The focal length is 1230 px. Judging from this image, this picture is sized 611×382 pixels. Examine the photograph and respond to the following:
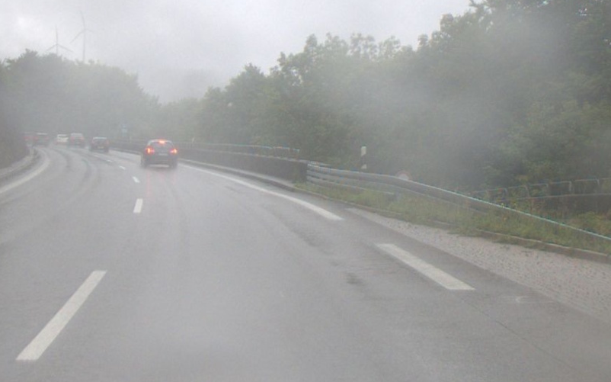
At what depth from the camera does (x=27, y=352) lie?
29.5 feet

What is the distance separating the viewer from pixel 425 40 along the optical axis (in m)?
70.0

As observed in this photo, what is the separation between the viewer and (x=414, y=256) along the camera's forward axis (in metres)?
16.7

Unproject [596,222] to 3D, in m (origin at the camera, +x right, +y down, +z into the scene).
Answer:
(3.84, 0.39, 16.31)

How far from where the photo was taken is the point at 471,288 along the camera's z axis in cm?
1346

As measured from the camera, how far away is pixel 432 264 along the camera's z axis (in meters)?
16.0

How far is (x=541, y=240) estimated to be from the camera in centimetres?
1884

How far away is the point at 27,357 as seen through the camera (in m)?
8.76

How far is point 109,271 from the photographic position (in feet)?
47.7

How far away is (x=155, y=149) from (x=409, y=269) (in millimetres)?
50771

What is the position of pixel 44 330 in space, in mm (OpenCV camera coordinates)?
(-2128, 1081, 10044)

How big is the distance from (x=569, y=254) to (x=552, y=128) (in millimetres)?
1597

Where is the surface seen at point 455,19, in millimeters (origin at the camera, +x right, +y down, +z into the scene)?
(8629, -9342, 70297)

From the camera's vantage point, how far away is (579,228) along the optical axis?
18006mm
